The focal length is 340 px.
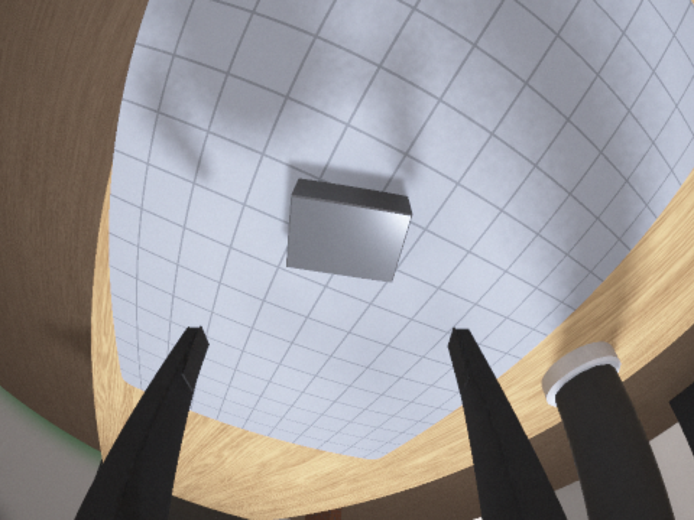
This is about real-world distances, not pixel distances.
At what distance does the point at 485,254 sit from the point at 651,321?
240mm

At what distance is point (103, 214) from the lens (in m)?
0.197

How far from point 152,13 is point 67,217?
118.6cm

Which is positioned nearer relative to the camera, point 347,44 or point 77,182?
point 347,44

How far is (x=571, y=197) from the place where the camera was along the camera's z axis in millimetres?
173

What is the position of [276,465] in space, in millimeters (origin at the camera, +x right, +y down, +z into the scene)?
(-115, 328, 457)

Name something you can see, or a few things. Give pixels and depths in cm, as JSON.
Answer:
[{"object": "block", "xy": [346, 230], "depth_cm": 17.0}]

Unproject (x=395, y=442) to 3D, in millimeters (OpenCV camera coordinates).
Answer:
(59, 228, 372)

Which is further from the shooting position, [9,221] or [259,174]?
[9,221]

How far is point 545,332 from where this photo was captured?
24.5 cm

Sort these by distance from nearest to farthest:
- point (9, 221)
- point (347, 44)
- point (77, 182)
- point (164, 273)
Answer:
point (347, 44)
point (164, 273)
point (77, 182)
point (9, 221)

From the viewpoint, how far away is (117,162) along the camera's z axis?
17.2 cm

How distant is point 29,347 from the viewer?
150.2 cm

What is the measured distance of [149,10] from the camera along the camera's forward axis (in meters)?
0.120

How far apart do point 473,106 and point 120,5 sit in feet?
3.019

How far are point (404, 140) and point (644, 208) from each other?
184 millimetres

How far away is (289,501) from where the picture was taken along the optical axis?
0.627 m

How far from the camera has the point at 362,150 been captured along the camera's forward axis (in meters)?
0.167
